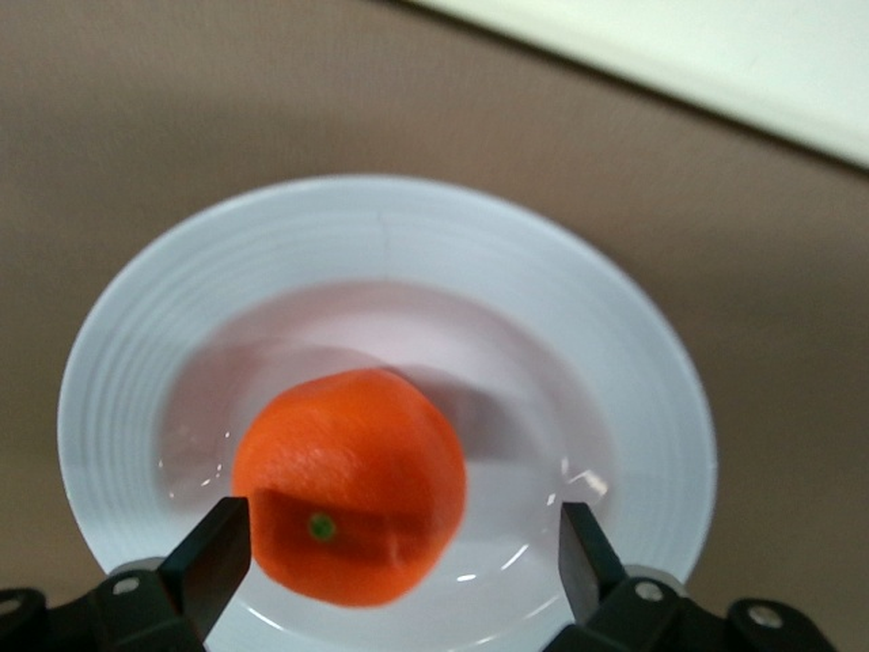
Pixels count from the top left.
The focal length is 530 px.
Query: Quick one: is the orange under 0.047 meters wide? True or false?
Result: False
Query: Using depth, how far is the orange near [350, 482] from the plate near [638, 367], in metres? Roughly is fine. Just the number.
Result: 0.09
